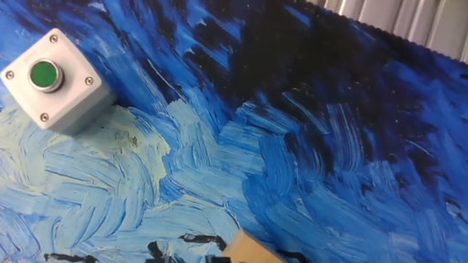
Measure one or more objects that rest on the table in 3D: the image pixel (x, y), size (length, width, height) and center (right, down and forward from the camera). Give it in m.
white box with green button: [53, 81]; [0.075, 0.073, 0.084]; [-0.168, -0.043, 0.383] m

